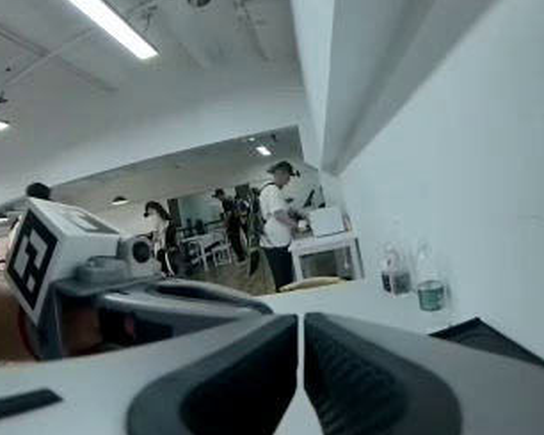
> Need depth of the point at (80,50) from the camera. Round it. Use a full sentence.
The estimated depth of the point at (80,50) from the camera is 2.4 meters.
> Which has more distance from the camera: the point at (116,148) or the point at (466,73)? Use a full sentence.
Of the point at (466,73) and the point at (116,148), the one farther from the camera is the point at (116,148).
> Depth estimate for the point at (198,55), please. Round it. Use a full sentence.
The distance from the camera to the point at (198,55) comes out to 2.8 meters.
> Which would the camera see as farther away: the point at (102,150) or the point at (123,39)? Use a full sentence.
Between the point at (102,150) and the point at (123,39), the more distant from the lens is the point at (102,150).
> depth from camera for the point at (354,210)
Round it. Use a full sentence.
The camera is separated from the point at (354,210) by 2.0 meters.
